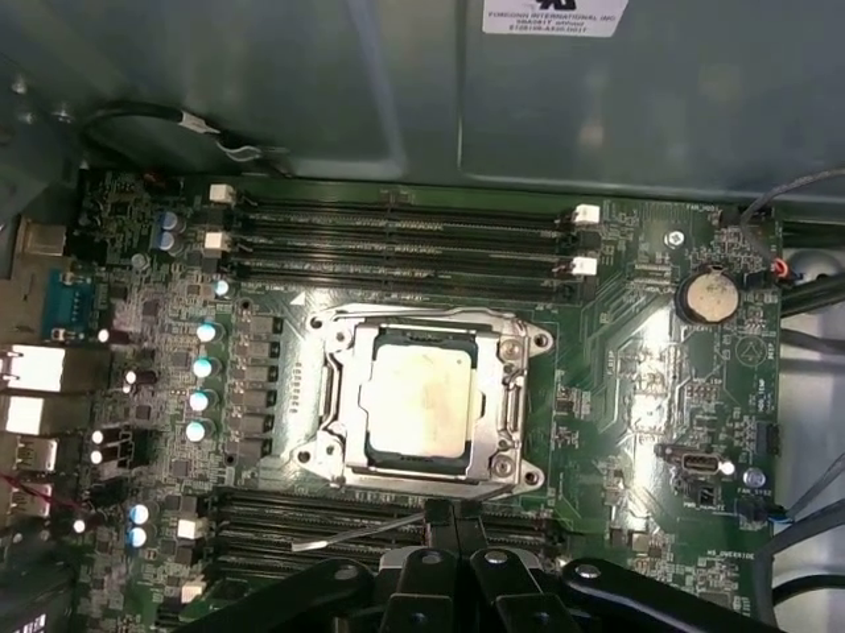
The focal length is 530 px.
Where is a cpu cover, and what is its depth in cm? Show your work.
Position in the image: (514, 393)
Endpoints: (412, 493), (423, 309)
Size in the image = √((423 − 412)² + (493 − 309)²) = 184 px
Actual size ≈ 7.6 cm
Distance from the camera = focal length × actual size / size in the image = 530 × 7.6 / 184 = 21.9 cm
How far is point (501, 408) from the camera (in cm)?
20.9
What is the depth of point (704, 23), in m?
0.112
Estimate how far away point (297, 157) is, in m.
0.219
